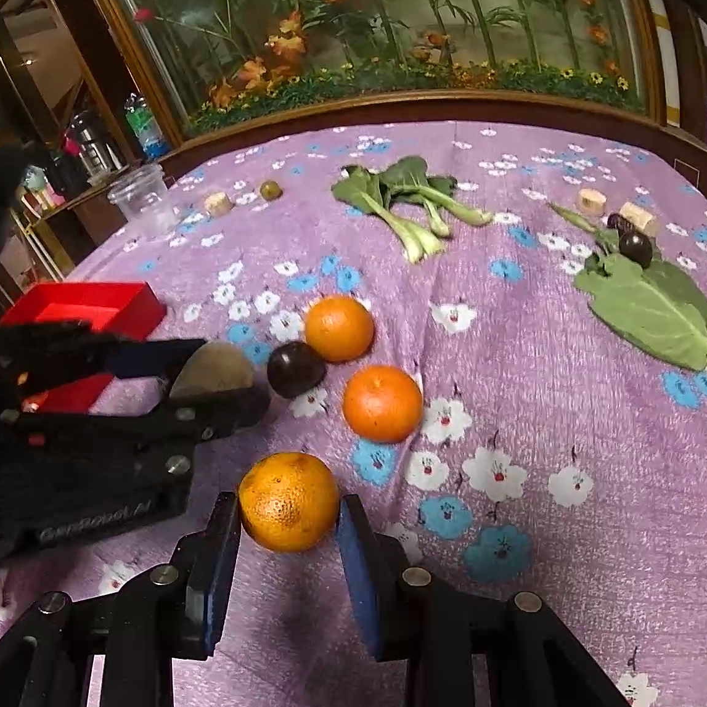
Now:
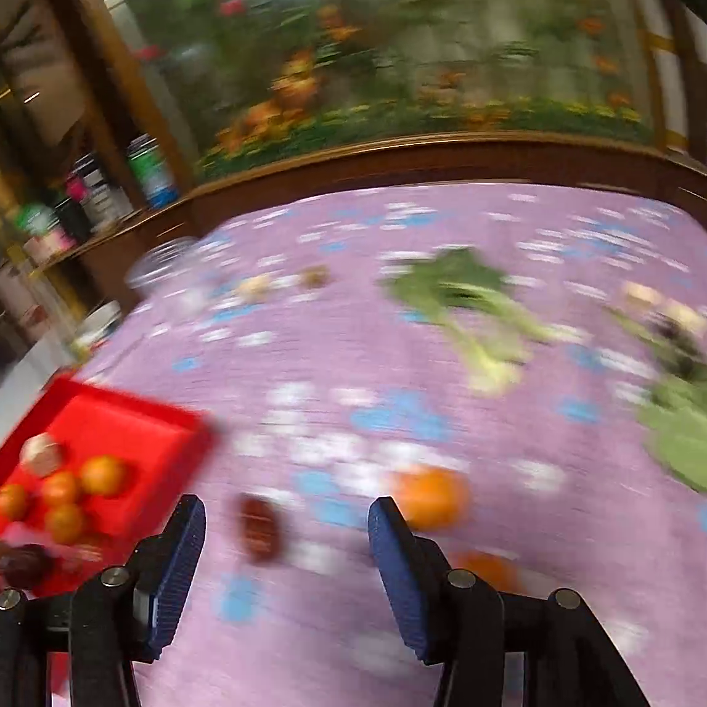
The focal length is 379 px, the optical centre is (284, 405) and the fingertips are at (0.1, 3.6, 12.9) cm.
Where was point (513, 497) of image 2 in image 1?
[428, 334]
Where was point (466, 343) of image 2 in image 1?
[399, 226]
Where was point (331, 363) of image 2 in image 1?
[271, 248]
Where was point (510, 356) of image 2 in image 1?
[439, 231]
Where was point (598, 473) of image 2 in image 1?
[528, 322]
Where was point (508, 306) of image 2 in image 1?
[441, 197]
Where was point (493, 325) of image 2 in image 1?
[428, 214]
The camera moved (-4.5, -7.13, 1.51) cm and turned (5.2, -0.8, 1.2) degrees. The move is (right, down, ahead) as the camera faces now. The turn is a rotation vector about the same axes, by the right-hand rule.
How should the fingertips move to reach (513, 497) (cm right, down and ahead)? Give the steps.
Same point in image 1: (428, 334)
Lens distortion: too large to triangulate
Depth by eye ≈ 17.2 cm
Right of the camera ≈ 12.2 cm
Down from the camera ≈ 5.0 cm
Offset = (right, down, depth) − fingertips = (12.2, 5.0, 17.2) − (0.1, 3.6, 12.9) = (12.1, 1.4, 4.3) cm
Between the fingers? no
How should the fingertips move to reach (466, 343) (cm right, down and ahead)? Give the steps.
Same point in image 1: (399, 226)
Lens distortion: too large to triangulate
Depth by eye ≈ 24.8 cm
Right of the camera ≈ 13.1 cm
Down from the camera ≈ -4.5 cm
Offset = (right, down, depth) − fingertips = (13.1, -4.5, 24.8) − (0.1, 3.6, 12.9) = (13.0, -8.1, 11.9) cm
Between the fingers? no
